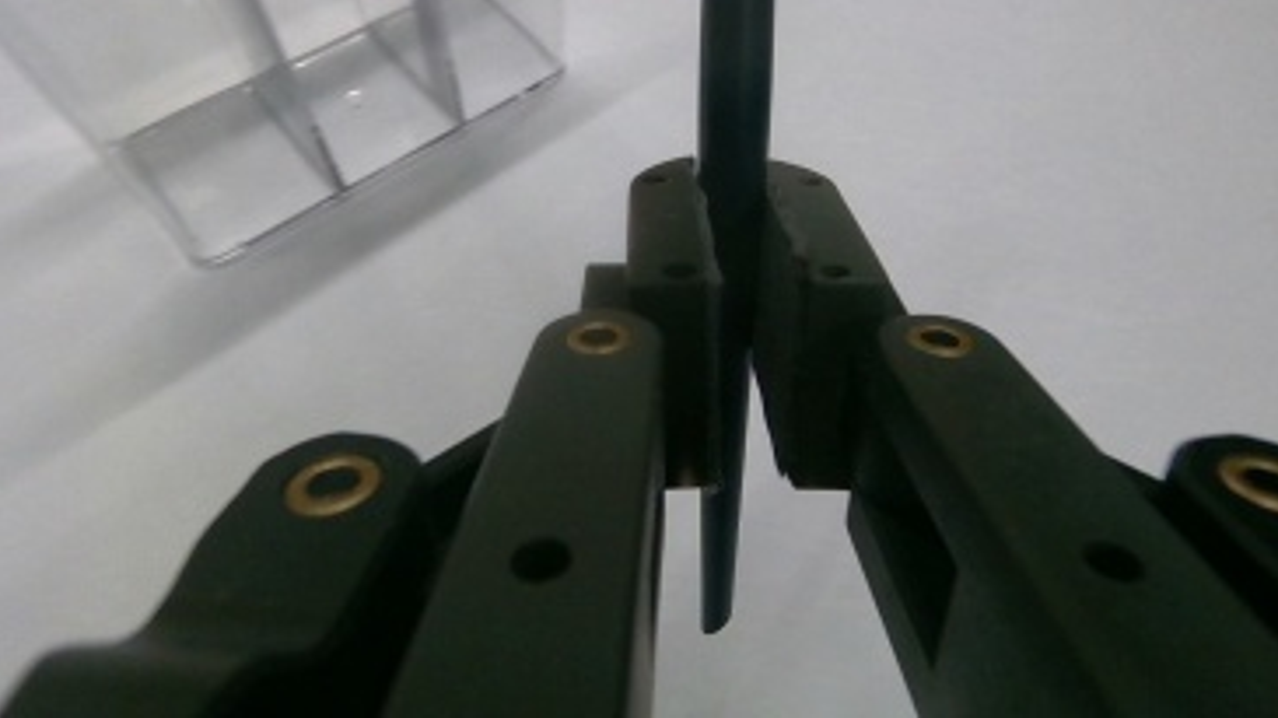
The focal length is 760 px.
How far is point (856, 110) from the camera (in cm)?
26.0
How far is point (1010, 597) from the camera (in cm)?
5.4
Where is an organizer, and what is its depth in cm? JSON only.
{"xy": [267, 26], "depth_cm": 16.7}
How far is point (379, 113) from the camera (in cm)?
21.0
